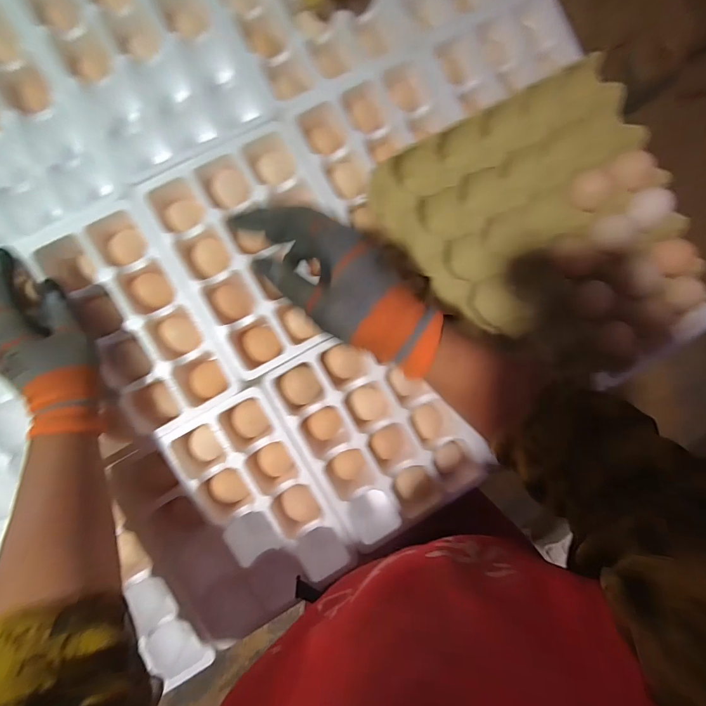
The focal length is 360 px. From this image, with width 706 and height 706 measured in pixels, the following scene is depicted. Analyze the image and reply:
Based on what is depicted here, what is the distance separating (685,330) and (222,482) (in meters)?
0.64

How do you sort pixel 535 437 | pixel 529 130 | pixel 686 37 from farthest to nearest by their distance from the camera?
1. pixel 686 37
2. pixel 529 130
3. pixel 535 437

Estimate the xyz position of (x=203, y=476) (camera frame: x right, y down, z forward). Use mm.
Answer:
(-168, 140, 401)

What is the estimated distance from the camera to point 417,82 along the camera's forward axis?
1.452 ft

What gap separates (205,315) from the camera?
394 millimetres

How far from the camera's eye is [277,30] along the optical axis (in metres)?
0.41

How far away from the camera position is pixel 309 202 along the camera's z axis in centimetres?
40.9

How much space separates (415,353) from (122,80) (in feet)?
1.46

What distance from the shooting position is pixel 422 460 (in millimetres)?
429

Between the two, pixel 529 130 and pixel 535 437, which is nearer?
pixel 535 437

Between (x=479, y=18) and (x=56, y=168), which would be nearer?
(x=56, y=168)

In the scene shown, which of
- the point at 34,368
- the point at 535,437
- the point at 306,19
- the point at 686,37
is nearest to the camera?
the point at 535,437

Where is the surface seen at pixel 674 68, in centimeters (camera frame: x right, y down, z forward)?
(102.8, -90.8, 113.6)

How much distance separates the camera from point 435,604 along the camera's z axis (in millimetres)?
201

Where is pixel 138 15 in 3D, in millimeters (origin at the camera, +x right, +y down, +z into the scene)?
(-237, -372, 393)

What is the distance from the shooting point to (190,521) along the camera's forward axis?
41.0 centimetres

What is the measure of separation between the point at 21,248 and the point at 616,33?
1.68m

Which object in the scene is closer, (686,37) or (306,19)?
(306,19)

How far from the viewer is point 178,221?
407 mm

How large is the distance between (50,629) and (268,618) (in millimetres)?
225

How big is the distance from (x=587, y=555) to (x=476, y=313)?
8.49 inches

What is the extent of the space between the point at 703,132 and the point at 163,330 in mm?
2020

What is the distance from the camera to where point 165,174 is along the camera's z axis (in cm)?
38.1
